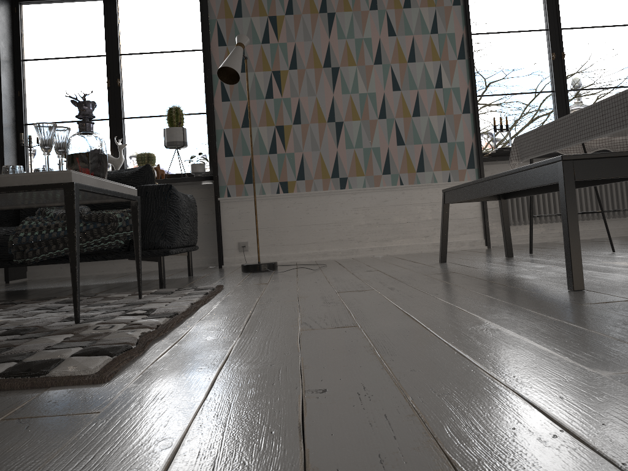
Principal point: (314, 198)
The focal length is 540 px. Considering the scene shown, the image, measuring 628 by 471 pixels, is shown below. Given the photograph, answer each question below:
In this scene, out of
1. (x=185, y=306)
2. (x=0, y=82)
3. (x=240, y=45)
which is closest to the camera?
(x=185, y=306)

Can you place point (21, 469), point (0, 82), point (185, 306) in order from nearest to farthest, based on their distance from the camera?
point (21, 469) → point (185, 306) → point (0, 82)

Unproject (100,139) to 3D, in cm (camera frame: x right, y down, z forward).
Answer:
(-90, -25, 229)

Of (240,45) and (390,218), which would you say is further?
(390,218)

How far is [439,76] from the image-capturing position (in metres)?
4.81

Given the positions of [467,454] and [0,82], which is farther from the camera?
[0,82]

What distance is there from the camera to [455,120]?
15.7 feet

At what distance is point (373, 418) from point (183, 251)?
2768mm

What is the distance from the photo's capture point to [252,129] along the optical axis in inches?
186

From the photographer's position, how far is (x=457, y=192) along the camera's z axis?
3.09 m

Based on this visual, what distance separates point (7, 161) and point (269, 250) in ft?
7.78

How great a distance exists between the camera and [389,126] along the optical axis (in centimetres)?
477

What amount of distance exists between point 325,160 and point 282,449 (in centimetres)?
413

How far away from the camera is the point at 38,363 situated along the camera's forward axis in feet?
3.69

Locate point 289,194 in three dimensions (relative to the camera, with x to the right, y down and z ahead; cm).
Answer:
(-21, -3, 468)

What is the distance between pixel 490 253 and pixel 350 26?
2.32 m

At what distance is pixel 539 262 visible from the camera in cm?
296

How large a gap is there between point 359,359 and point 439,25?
433cm

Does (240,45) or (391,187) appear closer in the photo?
(240,45)

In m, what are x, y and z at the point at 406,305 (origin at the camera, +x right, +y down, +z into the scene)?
(0.30, 0.34, 1.73)

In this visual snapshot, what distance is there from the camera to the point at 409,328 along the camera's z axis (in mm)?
1363

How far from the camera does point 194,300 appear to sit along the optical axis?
2132 mm

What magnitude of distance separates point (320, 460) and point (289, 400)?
232 millimetres
